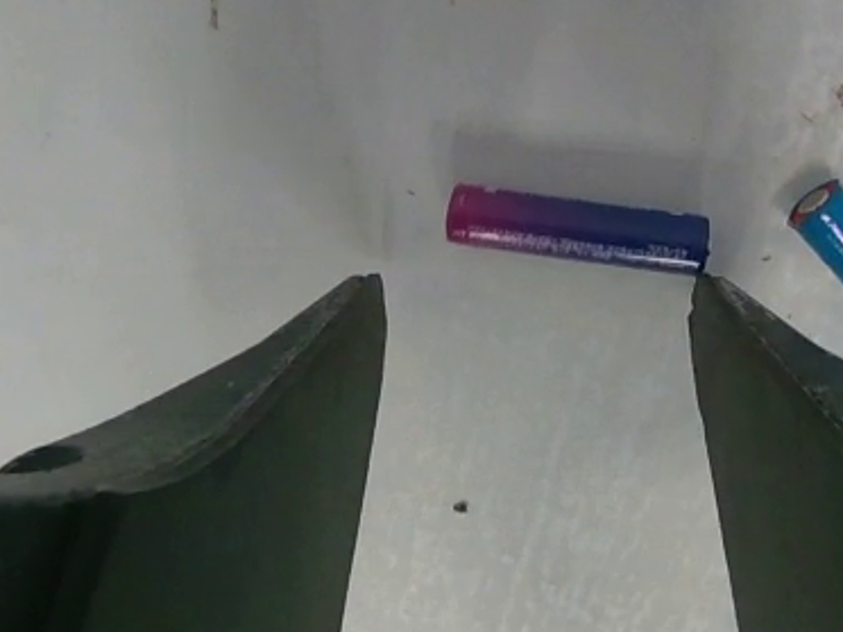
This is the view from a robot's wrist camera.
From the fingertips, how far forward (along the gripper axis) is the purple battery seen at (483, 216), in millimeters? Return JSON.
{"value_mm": 8}
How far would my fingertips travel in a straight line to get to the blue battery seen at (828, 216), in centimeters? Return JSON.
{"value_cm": 4.9}
